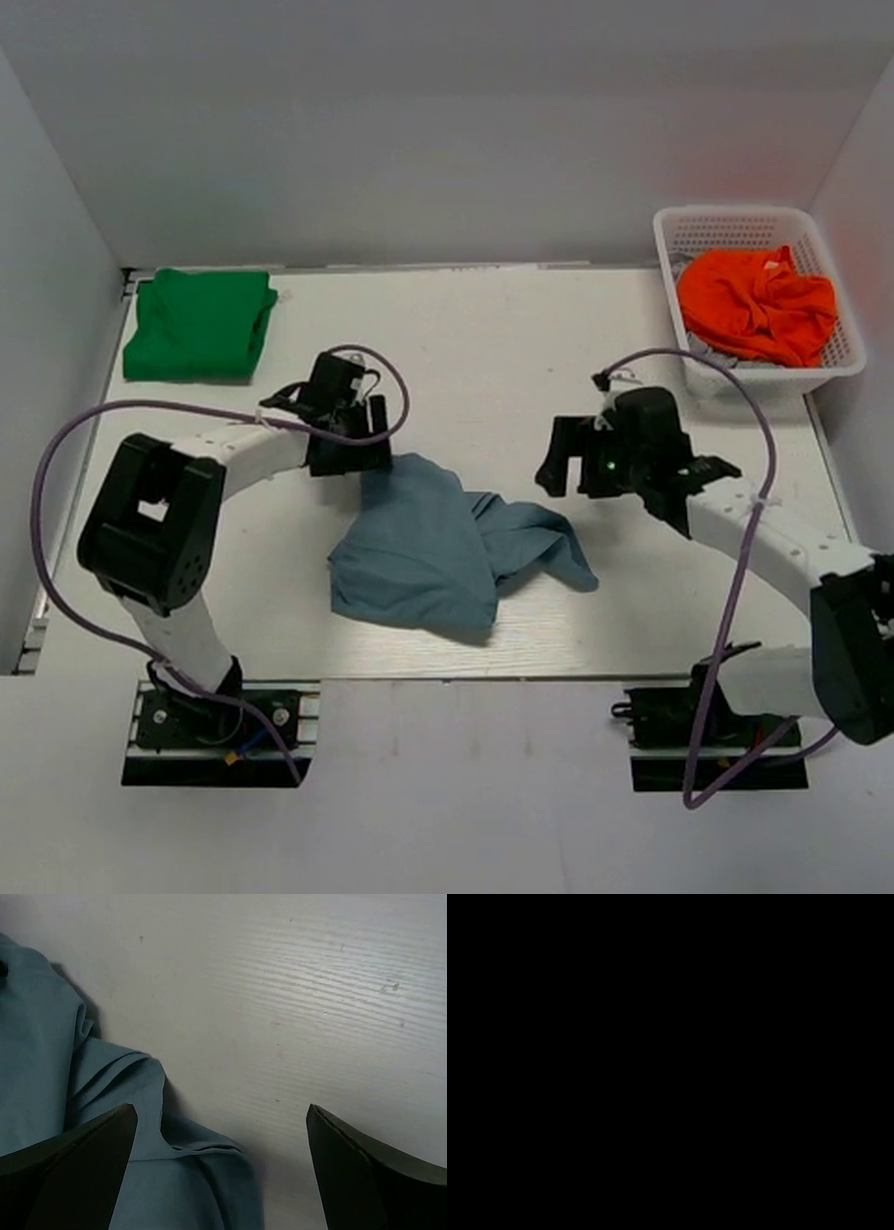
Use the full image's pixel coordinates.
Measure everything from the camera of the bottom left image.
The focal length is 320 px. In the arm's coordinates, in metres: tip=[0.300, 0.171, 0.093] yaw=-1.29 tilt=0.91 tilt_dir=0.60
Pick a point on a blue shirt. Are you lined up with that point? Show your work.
Blue shirt: pixel (178, 1179)
Going straight down, the gripper lands at: (266, 1096)
Offset right in the image ~ -0.052 m
Offset up in the image ~ -0.056 m
Image right, in the arm's axes = (cos(yaw), sin(yaw)) = (cos(-1.29), sin(-1.29)) = (0.277, -0.961)
Image up, in the arm's axes = (-sin(yaw), cos(yaw)) = (0.961, 0.277)
Move = offset right * image right + offset up * image up = -0.052 * (0.277, -0.961) + (-0.056) * (0.961, 0.277) = (-0.068, 0.034) m
New position = tip + move = (0.300, 0.171) + (-0.068, 0.034) = (0.232, 0.205) m
Distance to move = sqrt((-0.068)**2 + 0.034**2) = 0.076 m
Lined up (within 0.02 m)? 0.076 >= 0.02, so no
